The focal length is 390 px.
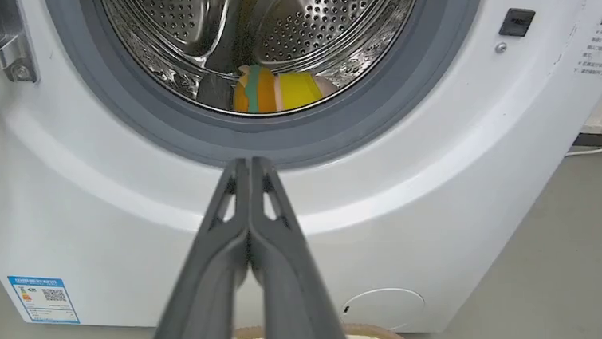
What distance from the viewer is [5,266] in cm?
43.4

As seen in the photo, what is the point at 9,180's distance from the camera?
35.4 centimetres

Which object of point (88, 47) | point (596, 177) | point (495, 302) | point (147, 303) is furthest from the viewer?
point (596, 177)

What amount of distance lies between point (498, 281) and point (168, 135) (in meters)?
0.651

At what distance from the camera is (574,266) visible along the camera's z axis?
0.795m

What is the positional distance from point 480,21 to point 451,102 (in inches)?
2.95

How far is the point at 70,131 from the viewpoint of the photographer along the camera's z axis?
34.8 cm

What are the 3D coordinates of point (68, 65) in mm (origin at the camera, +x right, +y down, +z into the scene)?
(-199, -89, 309)

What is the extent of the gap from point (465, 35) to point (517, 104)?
84mm

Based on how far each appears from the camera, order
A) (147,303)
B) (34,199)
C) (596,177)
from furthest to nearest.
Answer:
(596,177) → (147,303) → (34,199)

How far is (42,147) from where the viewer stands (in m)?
0.342

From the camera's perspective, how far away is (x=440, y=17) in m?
0.322

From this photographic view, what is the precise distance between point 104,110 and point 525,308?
730mm

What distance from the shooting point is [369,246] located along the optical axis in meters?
0.462

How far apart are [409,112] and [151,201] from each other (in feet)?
0.918

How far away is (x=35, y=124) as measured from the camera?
33.6 centimetres

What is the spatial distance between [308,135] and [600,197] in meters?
0.890

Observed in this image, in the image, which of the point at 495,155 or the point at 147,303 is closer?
the point at 495,155

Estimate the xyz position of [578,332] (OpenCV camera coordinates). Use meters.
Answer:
(0.451, 0.266, 0.687)

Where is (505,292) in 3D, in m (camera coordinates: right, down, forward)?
(0.353, 0.213, 0.727)

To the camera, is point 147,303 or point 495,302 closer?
point 147,303

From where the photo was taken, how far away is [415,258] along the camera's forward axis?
19.11 inches

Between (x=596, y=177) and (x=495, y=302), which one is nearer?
(x=495, y=302)
